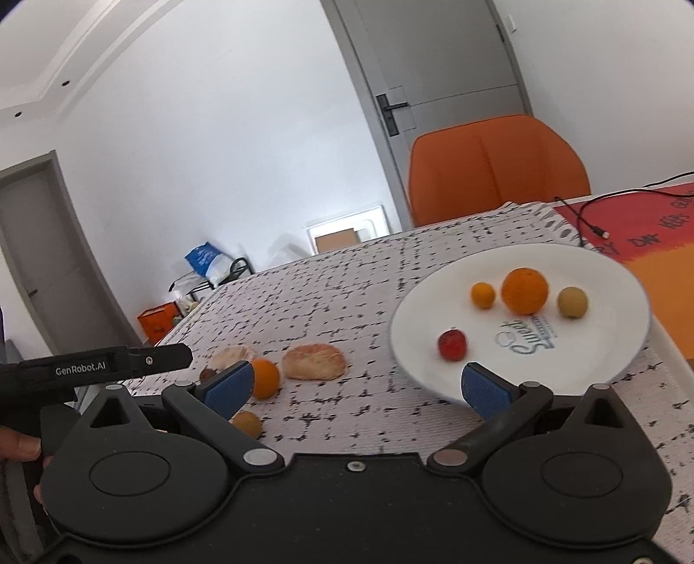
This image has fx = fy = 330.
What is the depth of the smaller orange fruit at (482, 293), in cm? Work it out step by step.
True size ≈ 2.4 cm
Edge pixels: (482, 282), (482, 309)
Apparent size = 309 - 282 = 27 px
Distance from the camera = focal length × true size / apparent size = 330 × 2.4 / 27 = 29.3 cm
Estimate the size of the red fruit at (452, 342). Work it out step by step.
True size ≈ 2.5 cm
Edge pixels: (452, 329), (452, 361)
Apparent size = 361 - 329 = 32 px
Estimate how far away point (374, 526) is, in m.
0.040
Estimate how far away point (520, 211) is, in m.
0.461
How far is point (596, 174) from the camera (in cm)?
94.0
